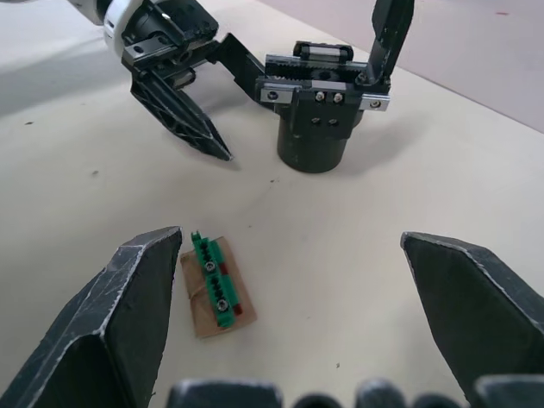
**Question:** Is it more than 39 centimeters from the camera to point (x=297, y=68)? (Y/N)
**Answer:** N

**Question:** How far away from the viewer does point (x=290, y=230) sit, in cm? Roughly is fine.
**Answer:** It's about 19 centimeters away.

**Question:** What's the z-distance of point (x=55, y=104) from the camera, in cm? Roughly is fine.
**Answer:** Roughly 25 centimeters.

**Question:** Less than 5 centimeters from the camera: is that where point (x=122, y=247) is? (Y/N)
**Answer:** N

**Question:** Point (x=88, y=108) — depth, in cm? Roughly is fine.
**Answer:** 25 centimeters or so.

